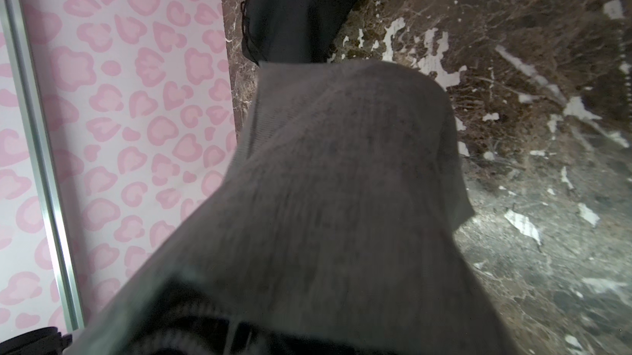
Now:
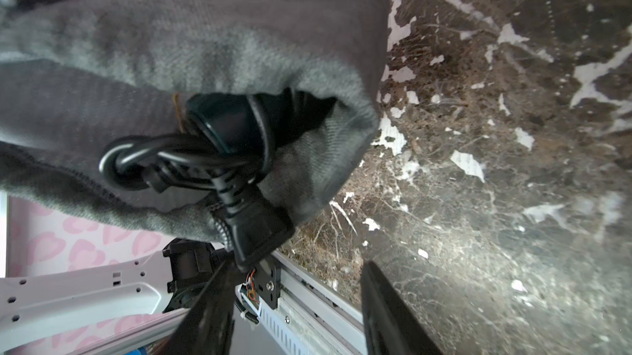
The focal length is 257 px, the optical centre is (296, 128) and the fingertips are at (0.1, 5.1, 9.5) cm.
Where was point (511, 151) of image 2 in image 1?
[572, 223]
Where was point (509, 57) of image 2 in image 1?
[575, 132]
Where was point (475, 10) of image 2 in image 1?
[538, 74]
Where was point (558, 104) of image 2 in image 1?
[630, 190]
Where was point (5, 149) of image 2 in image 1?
out of view
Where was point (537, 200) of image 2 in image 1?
[598, 274]
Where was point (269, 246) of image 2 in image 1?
out of view
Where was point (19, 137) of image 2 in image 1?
out of view
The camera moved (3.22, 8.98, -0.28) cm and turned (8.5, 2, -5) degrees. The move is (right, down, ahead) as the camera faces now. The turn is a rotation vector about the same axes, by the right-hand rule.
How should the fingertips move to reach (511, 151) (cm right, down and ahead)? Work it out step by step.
Same point in image 1: (572, 223)
Lens distortion: small
Without the rotation = (572, 223) rotated by (-8.5, -2, 5) degrees = (562, 290)
Disparity in y = 290 - 151 = 139 px
Pixels from centre = 290 - 128 = 162 px
Depth = (focal length * move down - pixels from centre * move ahead) / disparity = (257 * 8.98 - 162 * (-0.28)) / 139 = (2307.86 - (-45.36)) / 139 = 2353.22 / 139 = 16.9 cm
Right of the camera = (x - centre x) * depth / focal length = (511 - 296) * 16.9 / 257 = 14.1 cm
Down from the camera = (y - centre y) * depth / focal length = (151 - 128) * 16.9 / 257 = 1.5 cm
From the fingertips = (right, down, depth) - fingertips = (14.1, 1.5, 16.9) - (0.1, 5.1, 9.5) = (14.0, -3.6, 7.4) cm
Is that point where the fingertips would close? no
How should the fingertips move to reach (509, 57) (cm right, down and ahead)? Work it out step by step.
Same point in image 1: (575, 132)
Lens distortion: small
Without the rotation = (575, 132) rotated by (-8.5, -2, 5) degrees = (558, 193)
Disparity in y = 193 - 57 = 136 px
Pixels from centre = 193 - 128 = 65 px
Depth = (focal length * move down - pixels from centre * move ahead) / disparity = (257 * 8.98 - 65 * (-0.28)) / 136 = (2307.86 - (-18.2)) / 136 = 2326.06 / 136 = 17.1 cm
Right of the camera ≈ 14.2 cm
Down from the camera ≈ -4.4 cm
From the fingertips = (right, down, depth) - fingertips = (14.2, -4.4, 17.1) - (0.1, 5.1, 9.5) = (14.1, -9.5, 7.6) cm
Is that point where the fingertips would close? no
